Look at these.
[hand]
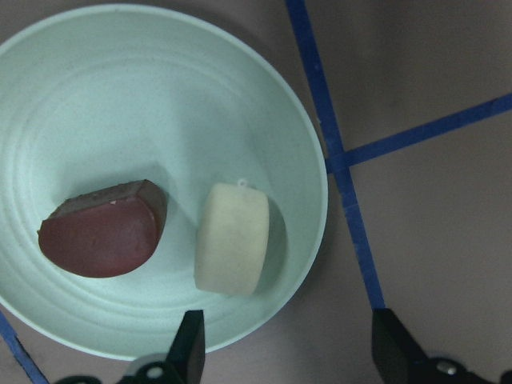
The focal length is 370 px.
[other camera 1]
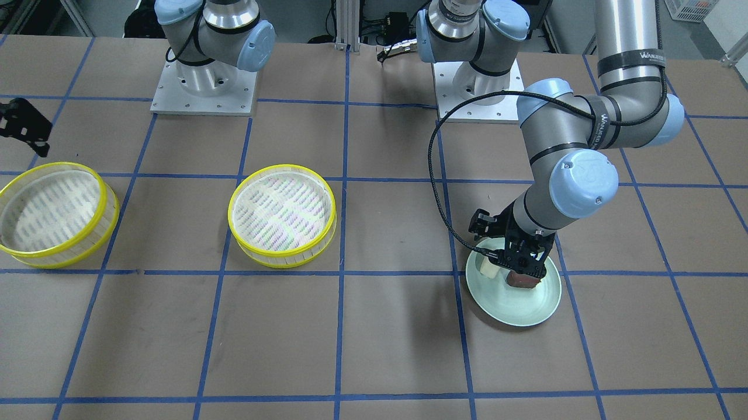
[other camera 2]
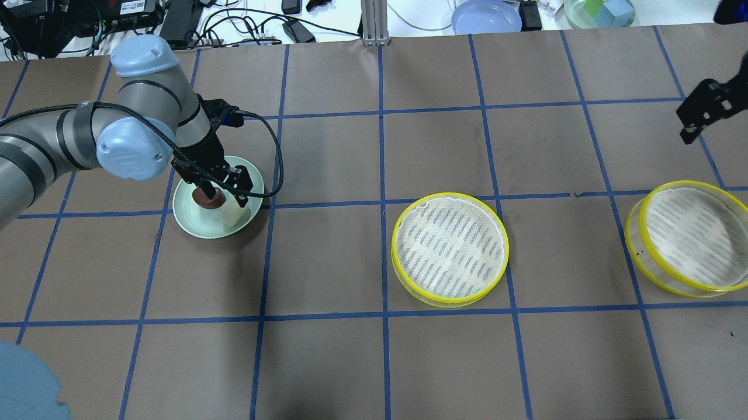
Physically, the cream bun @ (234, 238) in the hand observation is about 65 mm in length.
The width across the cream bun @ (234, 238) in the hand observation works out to 39 mm.
